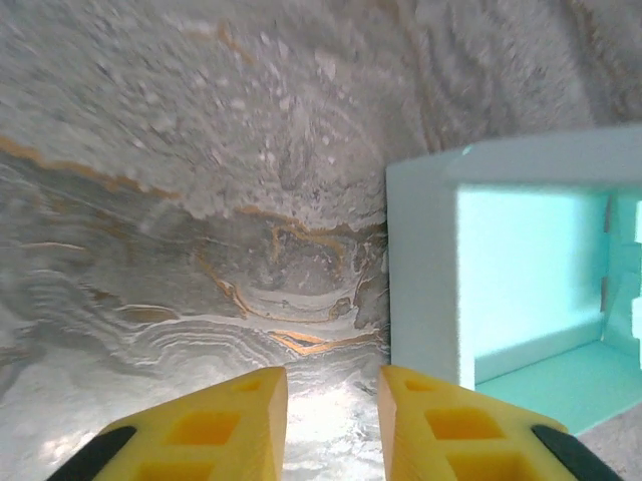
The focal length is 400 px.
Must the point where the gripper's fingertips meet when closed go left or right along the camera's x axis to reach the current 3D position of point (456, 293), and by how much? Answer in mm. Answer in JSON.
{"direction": "right", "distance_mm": 38}

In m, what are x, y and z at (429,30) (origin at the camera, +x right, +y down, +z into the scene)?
(0.040, -0.081, 0.151)

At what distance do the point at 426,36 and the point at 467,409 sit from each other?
0.446 ft

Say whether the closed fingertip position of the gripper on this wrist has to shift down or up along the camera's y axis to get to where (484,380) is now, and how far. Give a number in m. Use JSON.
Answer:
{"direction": "down", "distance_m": 0.030}

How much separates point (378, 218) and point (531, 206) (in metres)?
0.084

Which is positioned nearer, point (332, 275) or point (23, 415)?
point (23, 415)

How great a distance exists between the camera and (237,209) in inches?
4.90

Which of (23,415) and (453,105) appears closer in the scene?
(23,415)

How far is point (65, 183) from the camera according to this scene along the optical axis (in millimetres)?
103

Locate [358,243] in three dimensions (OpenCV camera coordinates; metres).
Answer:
(0.012, 0.001, 0.146)

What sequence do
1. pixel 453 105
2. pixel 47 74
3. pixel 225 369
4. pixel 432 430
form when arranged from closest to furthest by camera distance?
pixel 432 430 < pixel 47 74 < pixel 225 369 < pixel 453 105

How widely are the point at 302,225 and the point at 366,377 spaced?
6.6 cm

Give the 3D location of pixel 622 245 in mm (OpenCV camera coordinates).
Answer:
(157, 2, 206)

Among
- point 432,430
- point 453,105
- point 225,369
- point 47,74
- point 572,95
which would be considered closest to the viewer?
point 432,430

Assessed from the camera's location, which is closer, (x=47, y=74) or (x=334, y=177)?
(x=47, y=74)

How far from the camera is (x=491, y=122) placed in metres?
0.170

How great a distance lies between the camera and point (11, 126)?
97mm

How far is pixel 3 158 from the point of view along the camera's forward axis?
0.097 m

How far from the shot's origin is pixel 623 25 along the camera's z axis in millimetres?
205

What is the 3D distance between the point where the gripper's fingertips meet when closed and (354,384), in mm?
63

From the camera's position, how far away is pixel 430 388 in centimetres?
7.7

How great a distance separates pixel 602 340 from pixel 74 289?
0.258 metres

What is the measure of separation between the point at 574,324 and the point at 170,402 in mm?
214

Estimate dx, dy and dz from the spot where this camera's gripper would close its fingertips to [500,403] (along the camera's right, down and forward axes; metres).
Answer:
(0.030, -0.006, -0.023)

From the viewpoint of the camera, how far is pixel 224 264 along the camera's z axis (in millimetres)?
124

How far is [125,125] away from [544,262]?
188 millimetres

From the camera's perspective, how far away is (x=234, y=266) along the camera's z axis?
0.414 feet
